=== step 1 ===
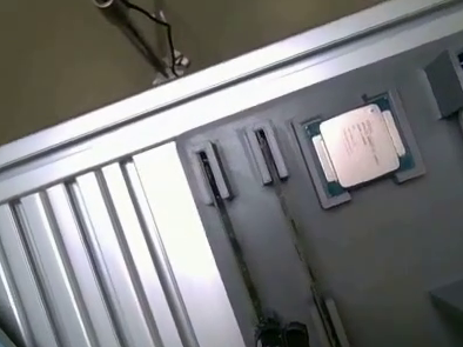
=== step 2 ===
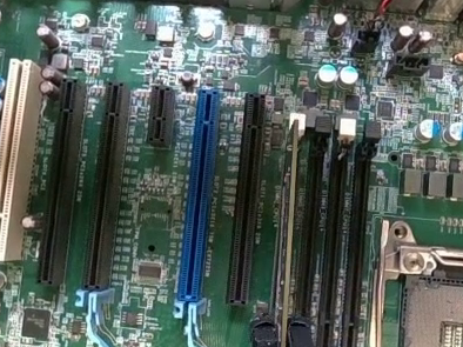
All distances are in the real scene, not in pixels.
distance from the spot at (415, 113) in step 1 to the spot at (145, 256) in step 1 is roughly 19.1 cm
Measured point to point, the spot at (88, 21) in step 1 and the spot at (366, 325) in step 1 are 112.0 cm apart.
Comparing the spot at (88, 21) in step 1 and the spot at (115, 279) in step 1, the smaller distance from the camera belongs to the spot at (115, 279) in step 1.
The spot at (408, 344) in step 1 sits 26.9 cm from the camera.
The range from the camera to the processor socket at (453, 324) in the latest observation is 18.9 cm.
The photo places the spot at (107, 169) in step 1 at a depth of 30.3 cm.
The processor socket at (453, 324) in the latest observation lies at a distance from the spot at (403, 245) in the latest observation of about 3.9 cm.
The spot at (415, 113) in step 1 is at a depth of 28.2 cm.
